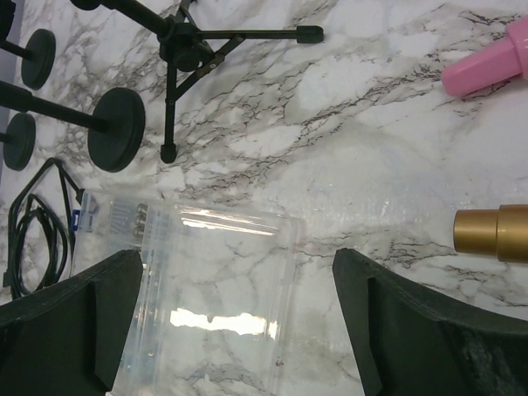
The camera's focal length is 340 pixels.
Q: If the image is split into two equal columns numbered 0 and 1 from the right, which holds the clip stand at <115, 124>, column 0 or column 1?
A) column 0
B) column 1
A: B
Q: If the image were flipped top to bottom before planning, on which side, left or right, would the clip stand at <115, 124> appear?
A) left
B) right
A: A
